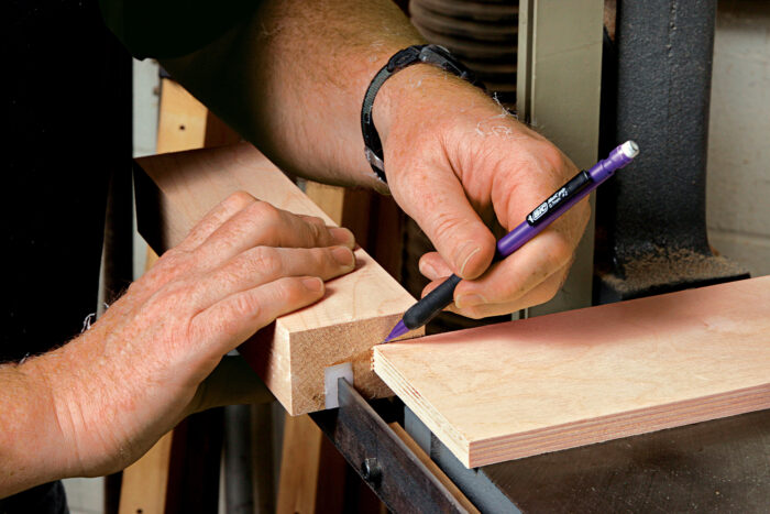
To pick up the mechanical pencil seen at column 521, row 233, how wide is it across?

0.7 centimetres

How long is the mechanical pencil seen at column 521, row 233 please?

13.6 centimetres

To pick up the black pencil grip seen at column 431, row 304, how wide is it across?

0.9 centimetres

